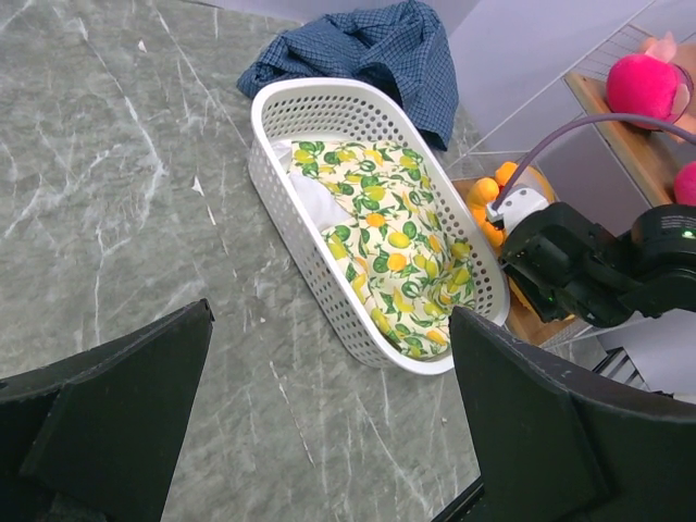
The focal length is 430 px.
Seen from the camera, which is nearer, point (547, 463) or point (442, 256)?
point (547, 463)

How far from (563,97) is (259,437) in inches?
29.67

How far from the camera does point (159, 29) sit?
522 millimetres

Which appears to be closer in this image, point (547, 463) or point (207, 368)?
point (547, 463)

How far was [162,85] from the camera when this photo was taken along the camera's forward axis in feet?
1.603

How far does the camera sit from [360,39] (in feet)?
2.326

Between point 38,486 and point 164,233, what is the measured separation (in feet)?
1.231

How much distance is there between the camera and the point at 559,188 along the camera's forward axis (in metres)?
0.796

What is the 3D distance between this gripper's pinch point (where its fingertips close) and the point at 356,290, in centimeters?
24.7

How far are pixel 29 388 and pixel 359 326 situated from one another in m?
0.341

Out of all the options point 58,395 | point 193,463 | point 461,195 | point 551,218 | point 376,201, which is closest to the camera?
point 58,395

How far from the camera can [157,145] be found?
45.2 centimetres

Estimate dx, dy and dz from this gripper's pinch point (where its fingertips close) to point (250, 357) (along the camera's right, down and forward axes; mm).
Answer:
(-86, 72, 258)

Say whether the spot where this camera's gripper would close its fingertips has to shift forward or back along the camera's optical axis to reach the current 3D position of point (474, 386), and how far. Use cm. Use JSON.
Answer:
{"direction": "back", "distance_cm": 3.0}

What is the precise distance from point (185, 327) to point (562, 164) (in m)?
0.818

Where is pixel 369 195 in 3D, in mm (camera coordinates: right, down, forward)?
(26, -80, 496)

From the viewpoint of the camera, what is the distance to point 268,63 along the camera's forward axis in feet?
1.694

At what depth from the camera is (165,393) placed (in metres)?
0.113

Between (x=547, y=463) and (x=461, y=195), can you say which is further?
(x=461, y=195)

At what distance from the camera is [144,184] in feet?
1.395

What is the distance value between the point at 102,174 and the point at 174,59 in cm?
19.8

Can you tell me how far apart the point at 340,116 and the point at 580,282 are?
0.355 metres

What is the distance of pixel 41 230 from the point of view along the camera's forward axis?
35.9 centimetres

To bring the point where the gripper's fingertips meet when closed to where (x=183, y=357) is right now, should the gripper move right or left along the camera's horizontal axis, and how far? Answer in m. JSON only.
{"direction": "left", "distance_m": 0.042}

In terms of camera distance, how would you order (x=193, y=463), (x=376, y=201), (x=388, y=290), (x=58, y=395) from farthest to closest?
(x=376, y=201)
(x=388, y=290)
(x=193, y=463)
(x=58, y=395)

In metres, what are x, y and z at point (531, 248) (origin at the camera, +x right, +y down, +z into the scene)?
(0.164, -0.014, 0.376)

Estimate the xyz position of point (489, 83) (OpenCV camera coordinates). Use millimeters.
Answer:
(288, -363, 850)
